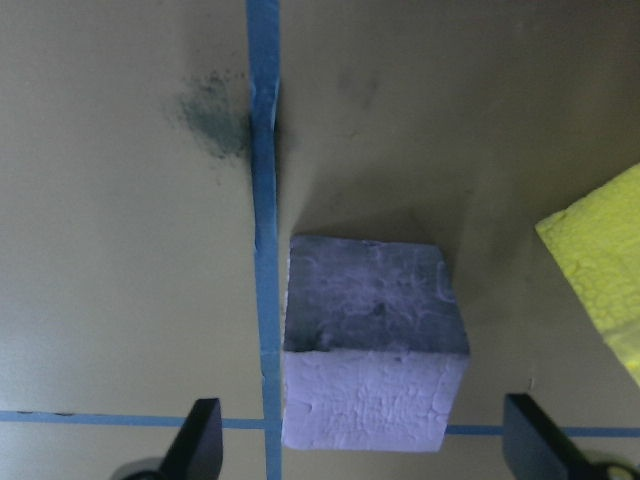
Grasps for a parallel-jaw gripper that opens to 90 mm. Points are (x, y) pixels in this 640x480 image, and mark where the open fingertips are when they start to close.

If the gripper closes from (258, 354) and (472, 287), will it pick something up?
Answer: Yes

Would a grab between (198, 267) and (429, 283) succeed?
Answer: No

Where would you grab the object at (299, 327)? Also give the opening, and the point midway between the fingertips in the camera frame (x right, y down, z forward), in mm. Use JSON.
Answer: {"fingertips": [[250, 326], [472, 350]], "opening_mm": 89, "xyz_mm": [15, 40, 183]}

